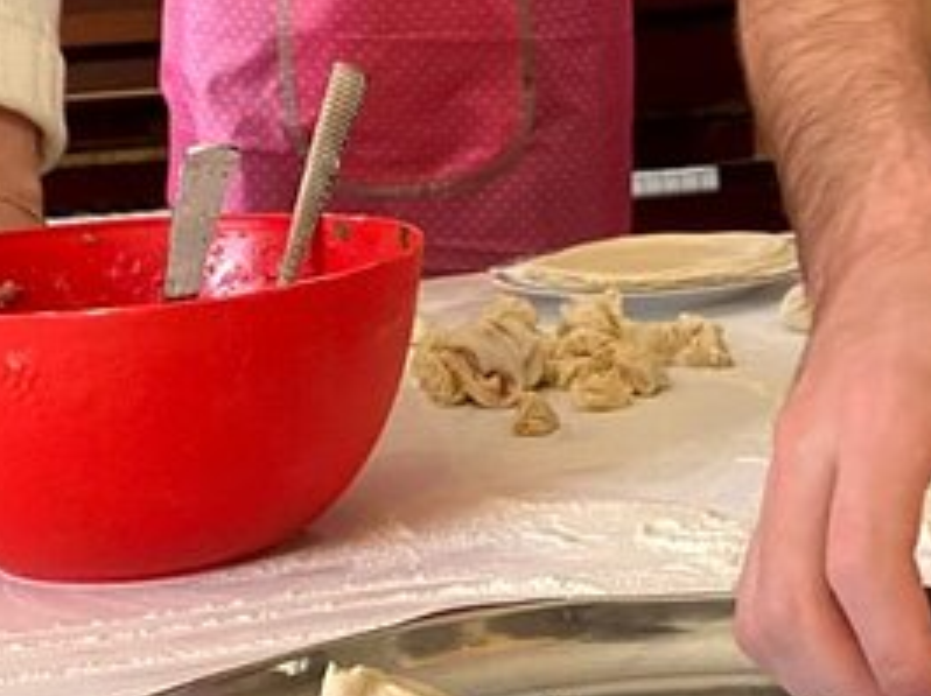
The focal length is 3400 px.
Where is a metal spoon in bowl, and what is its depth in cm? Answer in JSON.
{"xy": [320, 166], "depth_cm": 154.7}
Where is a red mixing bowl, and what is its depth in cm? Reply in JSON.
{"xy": [113, 389], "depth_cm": 145.6}
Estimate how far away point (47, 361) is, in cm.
144.3
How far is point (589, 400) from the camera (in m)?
1.794
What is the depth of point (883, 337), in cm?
135.6
